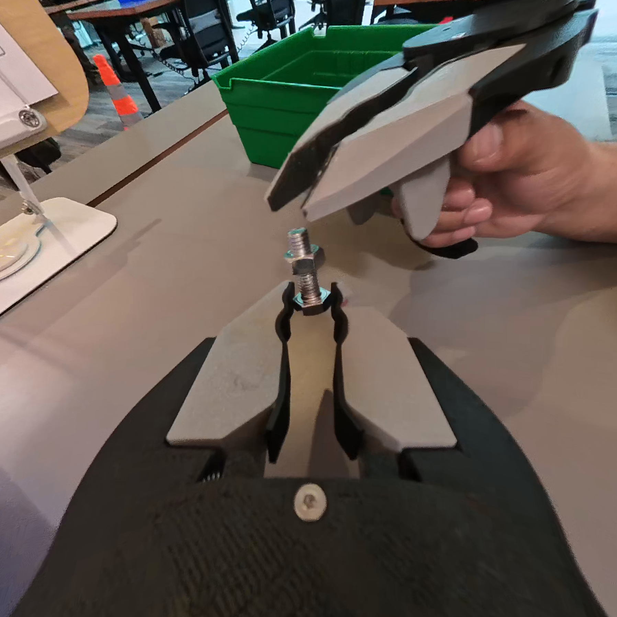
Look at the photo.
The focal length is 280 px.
How much farther the surface at column 189, row 82 is than the surface at column 130, row 488 from the camera: 327.9 cm.
How much farther the surface at column 184, row 183 is than the surface at column 601, row 160 from the camera: 21.5 cm.
How much farther the surface at column 106, row 107 is than the surface at column 529, row 323 from the camera: 300.7 cm.
In this image, the depth of the surface at column 415, row 217 is roughly 12.1 cm.
distance from the surface at column 529, row 323 to the surface at column 601, row 160 is roughly 11.5 cm
